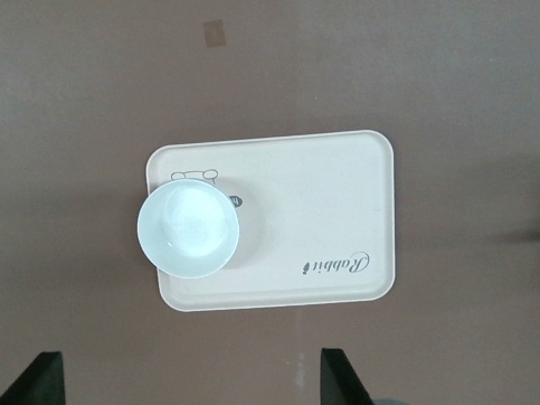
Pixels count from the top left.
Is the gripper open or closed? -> It's open.
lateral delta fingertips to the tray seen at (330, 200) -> Right 14.7 centimeters.
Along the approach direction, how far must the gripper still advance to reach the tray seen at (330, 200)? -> 38.6 centimeters.
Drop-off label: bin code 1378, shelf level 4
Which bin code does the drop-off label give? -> The label gives bin code 1378.
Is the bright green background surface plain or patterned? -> It's brown, not green, and mostly plain.
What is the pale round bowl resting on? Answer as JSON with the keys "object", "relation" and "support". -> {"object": "pale round bowl", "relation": "on", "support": "white rectangular tray"}
